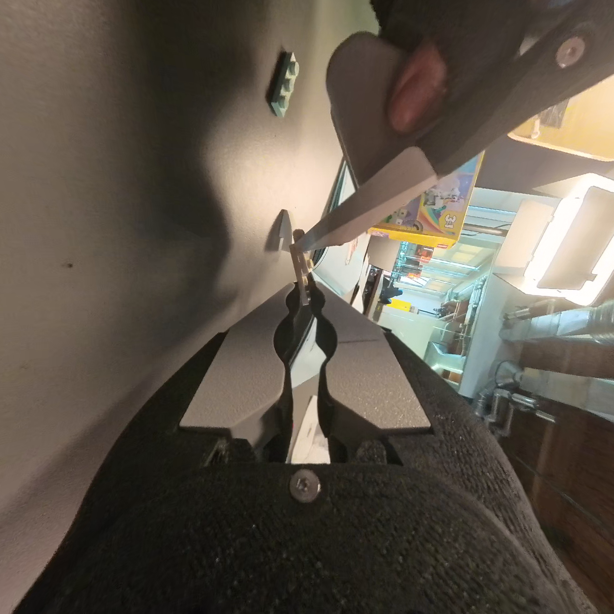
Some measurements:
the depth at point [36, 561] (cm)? roughly 7.4 cm
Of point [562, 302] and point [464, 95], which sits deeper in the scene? point [562, 302]
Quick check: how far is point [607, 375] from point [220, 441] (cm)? roughly 456.5 cm
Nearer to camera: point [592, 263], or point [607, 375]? point [592, 263]
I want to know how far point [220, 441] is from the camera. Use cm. roughly 6.2 cm
